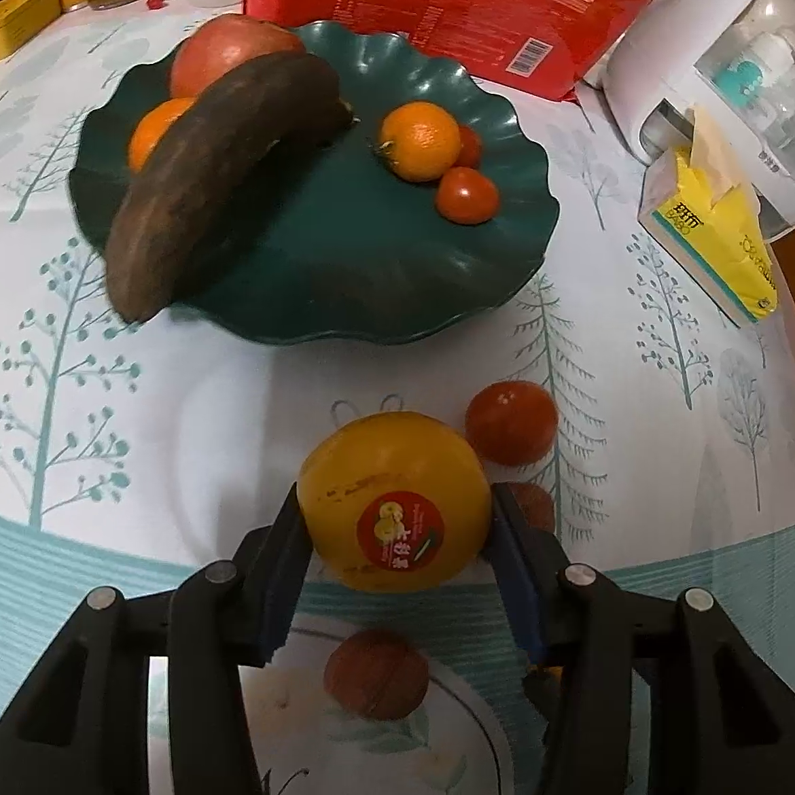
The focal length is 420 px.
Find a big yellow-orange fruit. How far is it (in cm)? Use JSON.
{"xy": [395, 493], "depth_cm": 9.3}
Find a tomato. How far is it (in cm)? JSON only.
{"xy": [511, 420], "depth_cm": 14.1}
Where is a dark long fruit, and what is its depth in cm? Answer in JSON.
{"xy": [281, 95], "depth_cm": 11.7}
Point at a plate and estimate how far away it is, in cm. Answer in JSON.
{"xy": [349, 251], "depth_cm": 16.9}
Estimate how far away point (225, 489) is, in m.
0.131
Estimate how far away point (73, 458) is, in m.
0.116
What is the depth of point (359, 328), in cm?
13.7
